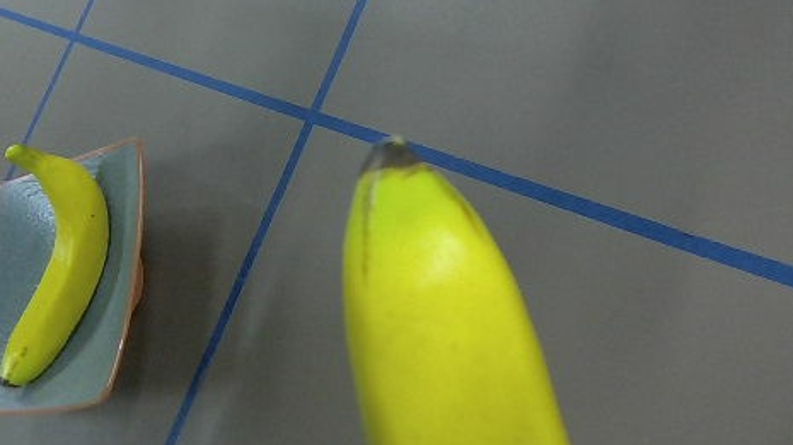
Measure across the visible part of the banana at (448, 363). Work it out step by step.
True span ≈ 3.2 cm
Edges: (357, 385), (538, 343)
Span in pixels = √((538 − 357)² + (385 − 343)²) = 186 px
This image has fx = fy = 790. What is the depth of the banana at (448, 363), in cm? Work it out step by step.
Depth = focal length × true span / span in pixels = 790 × 3.2 / 186 = 13.6 cm
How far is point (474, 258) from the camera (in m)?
0.136
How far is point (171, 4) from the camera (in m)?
0.782
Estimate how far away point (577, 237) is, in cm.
46.1
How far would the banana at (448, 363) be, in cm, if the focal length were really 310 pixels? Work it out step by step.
Depth = focal length × true span / span in pixels = 310 × 3.2 / 186 = 5.3 cm
